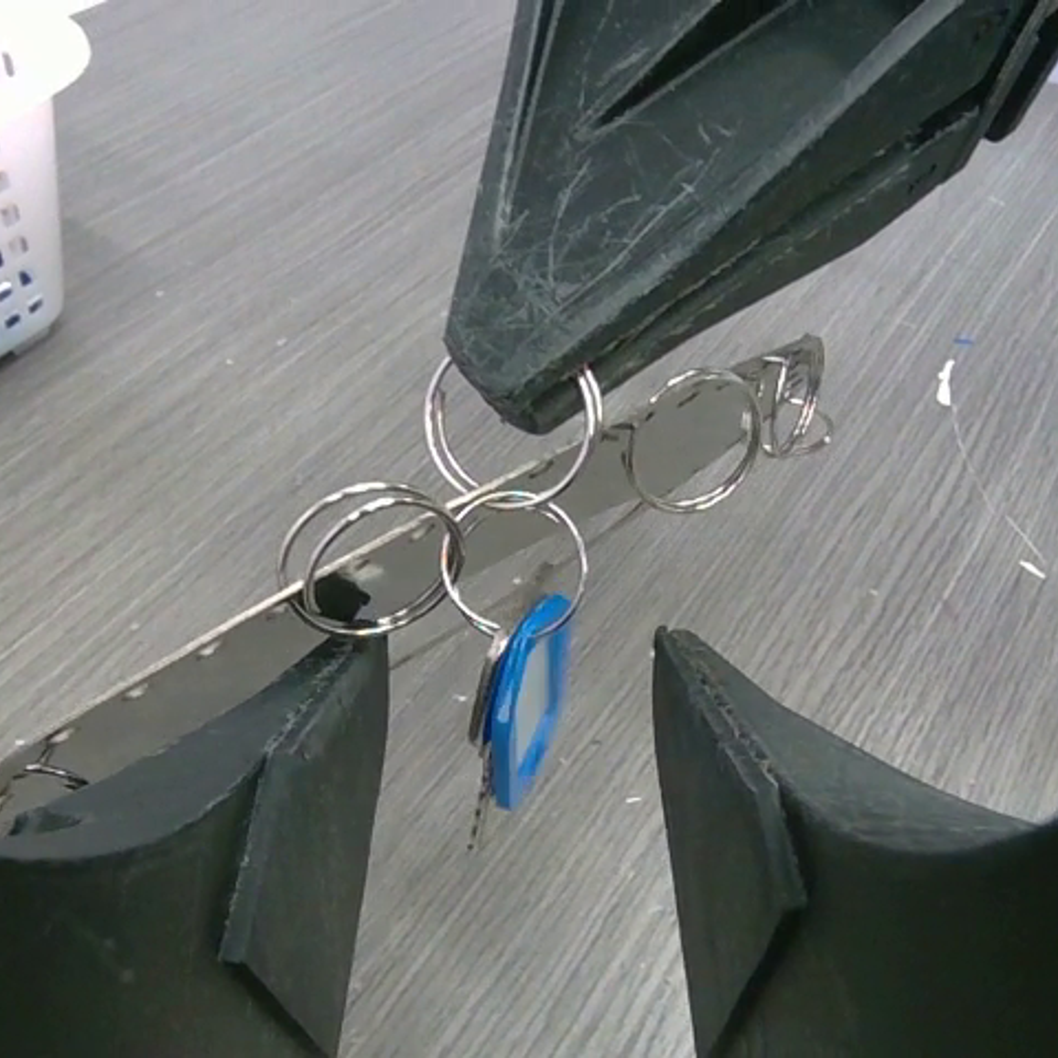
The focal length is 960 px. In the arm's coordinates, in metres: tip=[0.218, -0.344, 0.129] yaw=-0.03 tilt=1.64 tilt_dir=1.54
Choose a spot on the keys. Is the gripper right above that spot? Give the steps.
Keys: at (527, 702)
Where the gripper would land: (519, 649)
Offset right in the picture ≈ 0.002 m
Offset up in the picture ≈ -0.022 m
Picture right, in the arm's axes = (cos(yaw), sin(yaw)) = (cos(-0.03), sin(-0.03)) = (1.000, -0.030)
Picture up, in the arm's axes = (-sin(yaw), cos(yaw)) = (0.030, 1.000)
Move = offset right * picture right + offset up * picture up = 0.002 * (1.000, -0.030) + (-0.022) * (0.030, 1.000) = (0.001, -0.022) m
Goal = tip + move = (0.218, -0.344) + (0.001, -0.022) = (0.219, -0.366) m
Distance to move = sqrt(0.001^2 + (-0.022)^2) = 0.022 m
Lined up (within 0.02 m)? 0.022 >= 0.02, so no
